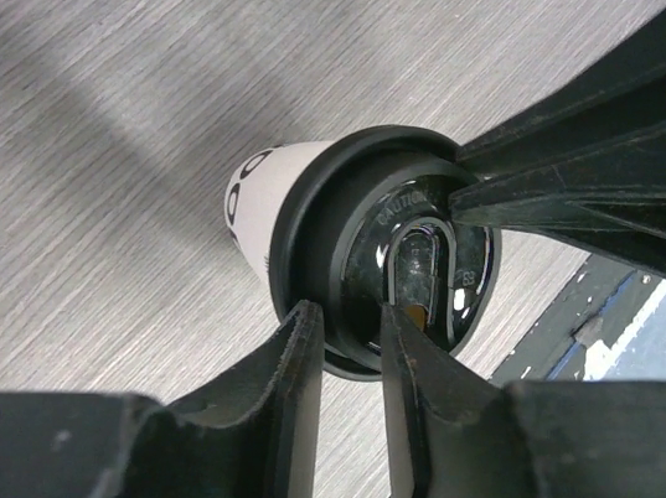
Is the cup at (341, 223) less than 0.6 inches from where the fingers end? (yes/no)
No
